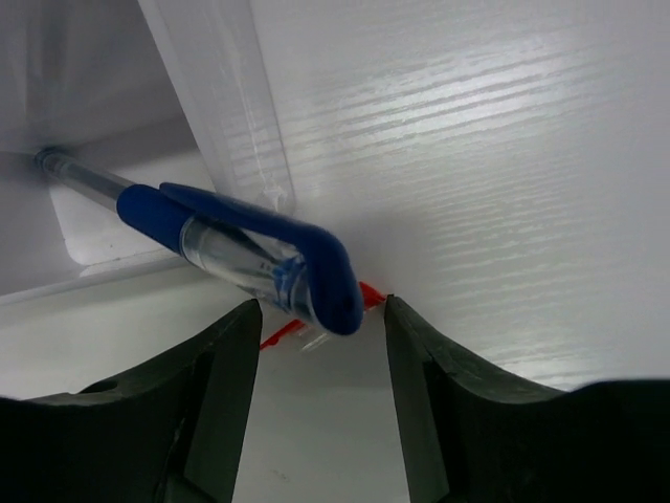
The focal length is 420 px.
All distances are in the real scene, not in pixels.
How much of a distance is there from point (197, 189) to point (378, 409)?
114 mm

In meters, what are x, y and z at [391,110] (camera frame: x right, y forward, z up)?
(0.018, 0.141, 0.049)

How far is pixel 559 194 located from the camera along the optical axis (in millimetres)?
139

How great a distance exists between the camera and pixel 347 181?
0.146 m

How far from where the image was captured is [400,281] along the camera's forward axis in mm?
149

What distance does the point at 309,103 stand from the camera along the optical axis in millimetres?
143

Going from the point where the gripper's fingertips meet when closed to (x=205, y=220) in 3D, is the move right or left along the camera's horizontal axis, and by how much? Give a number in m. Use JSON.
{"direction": "left", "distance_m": 0.018}

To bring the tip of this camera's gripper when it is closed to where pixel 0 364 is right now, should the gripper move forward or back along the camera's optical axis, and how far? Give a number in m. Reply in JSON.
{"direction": "forward", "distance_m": 0.022}

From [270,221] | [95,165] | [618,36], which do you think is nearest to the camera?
[270,221]

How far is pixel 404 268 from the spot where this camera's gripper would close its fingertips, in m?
0.033

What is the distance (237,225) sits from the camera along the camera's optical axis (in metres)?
0.069

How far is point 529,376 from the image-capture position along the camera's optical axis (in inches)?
5.87

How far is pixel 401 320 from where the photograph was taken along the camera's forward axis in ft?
0.388

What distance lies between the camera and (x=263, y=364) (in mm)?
159

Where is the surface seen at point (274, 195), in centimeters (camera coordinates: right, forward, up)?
(-2.2, 14.7, 2.1)

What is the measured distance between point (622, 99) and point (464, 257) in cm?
7.1

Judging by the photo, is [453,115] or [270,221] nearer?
[270,221]

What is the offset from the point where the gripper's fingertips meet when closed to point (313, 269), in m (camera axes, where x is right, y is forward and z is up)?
(0.002, -0.092, 0.017)

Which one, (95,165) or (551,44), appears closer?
(551,44)

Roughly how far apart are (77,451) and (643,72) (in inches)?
6.83

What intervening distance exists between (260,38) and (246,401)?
0.119 metres

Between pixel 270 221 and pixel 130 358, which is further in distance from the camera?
pixel 130 358

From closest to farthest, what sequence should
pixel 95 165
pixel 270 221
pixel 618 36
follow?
pixel 270 221 < pixel 618 36 < pixel 95 165

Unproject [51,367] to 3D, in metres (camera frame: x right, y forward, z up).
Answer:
(-0.118, 0.169, -0.047)

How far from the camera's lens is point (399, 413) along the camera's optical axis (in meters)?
0.117

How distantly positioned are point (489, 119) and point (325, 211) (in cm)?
6.4

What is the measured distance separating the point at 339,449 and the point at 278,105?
0.131m
